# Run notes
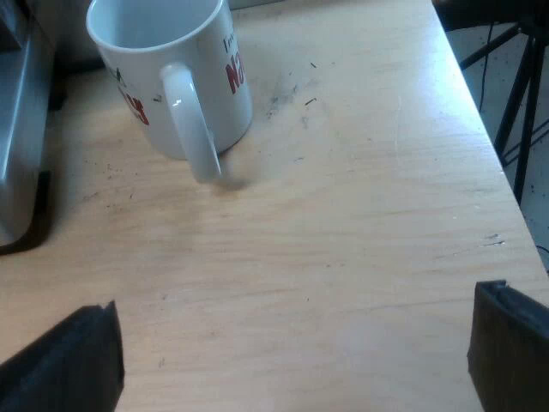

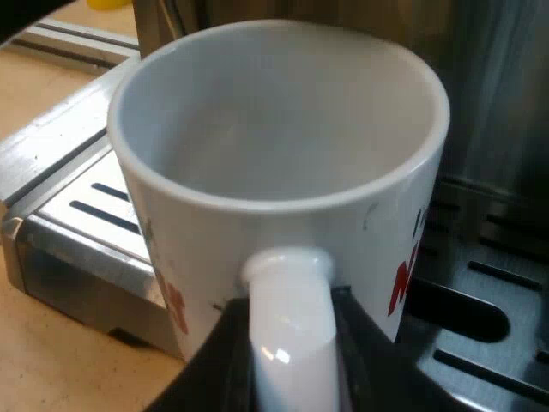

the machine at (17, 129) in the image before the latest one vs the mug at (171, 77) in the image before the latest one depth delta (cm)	4.7
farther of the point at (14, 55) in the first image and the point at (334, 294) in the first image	point at (14, 55) in the first image
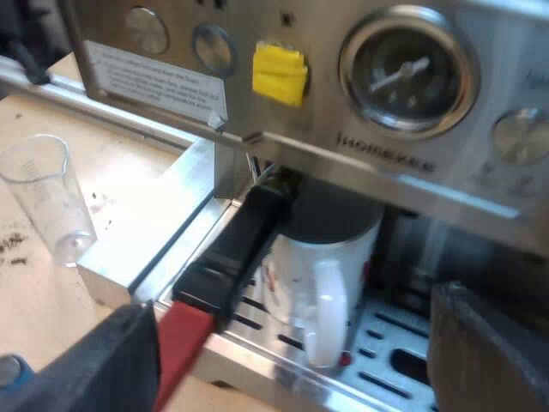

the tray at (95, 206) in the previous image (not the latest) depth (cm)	27.0
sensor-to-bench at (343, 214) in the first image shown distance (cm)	32.2
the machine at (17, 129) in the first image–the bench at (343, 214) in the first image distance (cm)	21.1
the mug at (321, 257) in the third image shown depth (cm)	30.3
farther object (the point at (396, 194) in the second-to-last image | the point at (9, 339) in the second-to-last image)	point at (9, 339) in the second-to-last image
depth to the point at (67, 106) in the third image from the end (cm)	40.6
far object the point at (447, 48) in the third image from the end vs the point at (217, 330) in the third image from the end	point at (447, 48) in the third image from the end
